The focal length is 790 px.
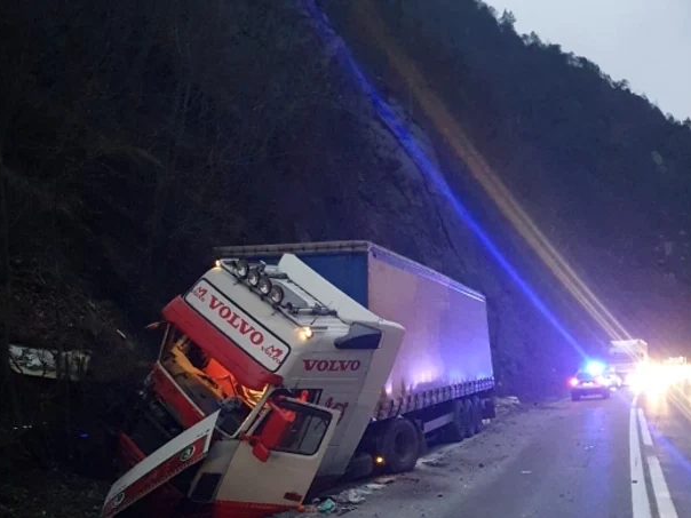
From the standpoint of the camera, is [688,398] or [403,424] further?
[688,398]

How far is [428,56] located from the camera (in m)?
48.1

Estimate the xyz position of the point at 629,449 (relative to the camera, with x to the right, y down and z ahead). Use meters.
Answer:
(5.28, 3.55, 14.64)

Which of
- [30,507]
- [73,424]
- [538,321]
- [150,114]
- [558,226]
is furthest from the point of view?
[558,226]

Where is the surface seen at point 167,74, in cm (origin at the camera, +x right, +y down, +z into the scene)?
(-379, -393, 1693)

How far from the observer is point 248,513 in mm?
8569

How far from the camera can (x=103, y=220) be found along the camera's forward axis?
559 inches

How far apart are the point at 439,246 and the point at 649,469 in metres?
21.3

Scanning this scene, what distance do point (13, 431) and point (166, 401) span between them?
177 centimetres

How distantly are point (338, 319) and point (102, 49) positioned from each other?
7.16 metres

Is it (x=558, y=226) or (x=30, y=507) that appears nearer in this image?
(x=30, y=507)

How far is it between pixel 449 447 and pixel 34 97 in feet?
33.9

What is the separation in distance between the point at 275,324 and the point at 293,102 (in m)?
11.2

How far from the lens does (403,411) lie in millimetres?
12786

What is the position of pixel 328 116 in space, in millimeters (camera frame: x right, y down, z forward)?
(-558, -4821, 26697)

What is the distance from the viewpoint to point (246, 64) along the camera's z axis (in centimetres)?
1839

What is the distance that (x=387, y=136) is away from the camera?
32.4m

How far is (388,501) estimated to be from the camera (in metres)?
10.1

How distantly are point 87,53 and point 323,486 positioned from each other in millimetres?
8197

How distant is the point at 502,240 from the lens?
149 feet

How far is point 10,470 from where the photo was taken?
8618 millimetres

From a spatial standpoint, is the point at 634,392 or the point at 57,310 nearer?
the point at 57,310

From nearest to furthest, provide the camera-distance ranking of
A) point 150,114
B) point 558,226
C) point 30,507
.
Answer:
point 30,507 → point 150,114 → point 558,226
